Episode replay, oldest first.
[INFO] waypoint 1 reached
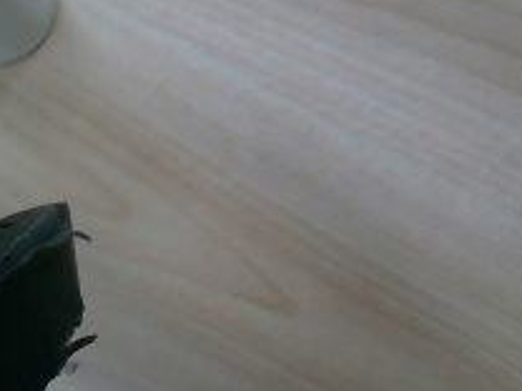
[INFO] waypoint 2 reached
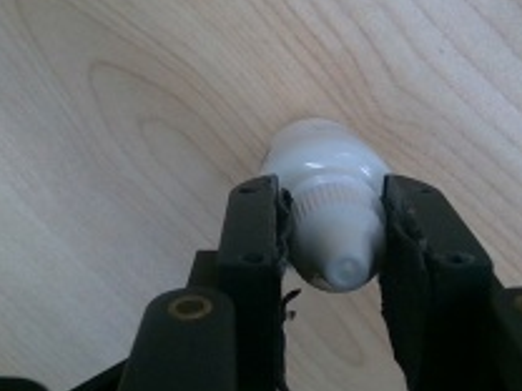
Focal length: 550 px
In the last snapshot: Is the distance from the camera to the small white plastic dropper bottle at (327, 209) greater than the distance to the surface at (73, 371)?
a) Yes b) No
b)

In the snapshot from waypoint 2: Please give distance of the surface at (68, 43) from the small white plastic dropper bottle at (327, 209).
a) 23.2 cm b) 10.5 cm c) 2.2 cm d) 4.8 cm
b)

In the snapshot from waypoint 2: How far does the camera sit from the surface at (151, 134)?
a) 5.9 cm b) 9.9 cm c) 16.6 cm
c)

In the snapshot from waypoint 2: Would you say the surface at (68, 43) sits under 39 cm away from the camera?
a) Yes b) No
a)

